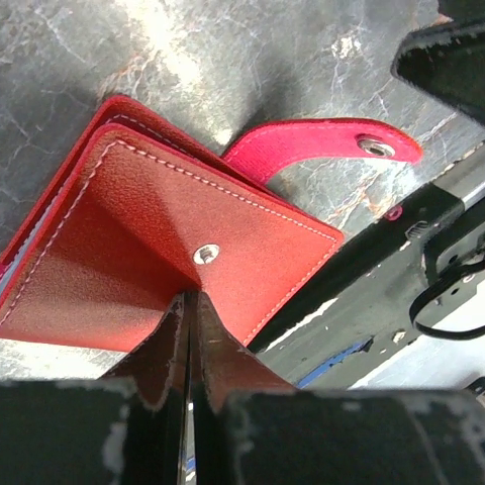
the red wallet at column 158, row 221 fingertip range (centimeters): 4.2
